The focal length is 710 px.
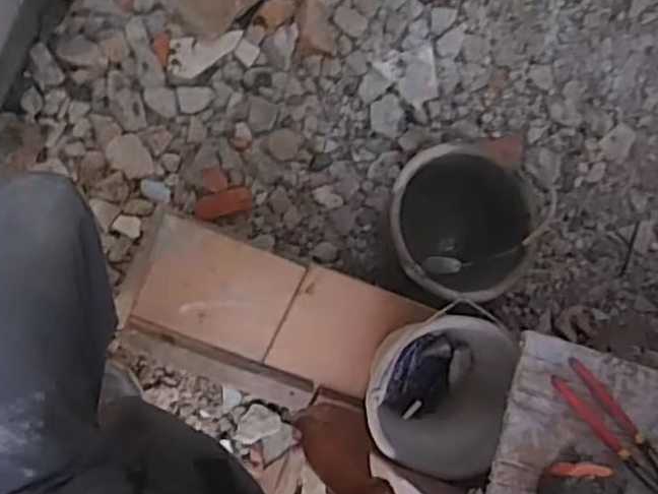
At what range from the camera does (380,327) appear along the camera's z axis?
1.255 m

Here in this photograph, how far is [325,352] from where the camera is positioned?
1.271 meters

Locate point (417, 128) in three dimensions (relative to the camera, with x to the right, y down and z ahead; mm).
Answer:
(178, -250, 1626)

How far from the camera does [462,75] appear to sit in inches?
65.76

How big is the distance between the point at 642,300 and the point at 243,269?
1082mm

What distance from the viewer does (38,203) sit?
61.5 cm

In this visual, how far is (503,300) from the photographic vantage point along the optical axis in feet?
5.450

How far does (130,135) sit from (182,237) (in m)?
0.409

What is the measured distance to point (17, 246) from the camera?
0.579 metres

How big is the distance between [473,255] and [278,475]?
613 millimetres

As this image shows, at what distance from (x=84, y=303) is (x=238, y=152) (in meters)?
0.863

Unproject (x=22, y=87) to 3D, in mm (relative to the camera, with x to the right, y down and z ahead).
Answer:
(-621, -318, 1388)

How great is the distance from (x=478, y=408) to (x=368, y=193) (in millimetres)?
546

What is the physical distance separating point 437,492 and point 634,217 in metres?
1.074

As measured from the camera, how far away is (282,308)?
1.219 metres

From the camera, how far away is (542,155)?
5.673ft

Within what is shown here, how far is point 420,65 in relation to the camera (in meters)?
1.636

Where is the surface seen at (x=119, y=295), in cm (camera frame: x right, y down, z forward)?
(-42.4, 9.8, 137.4)
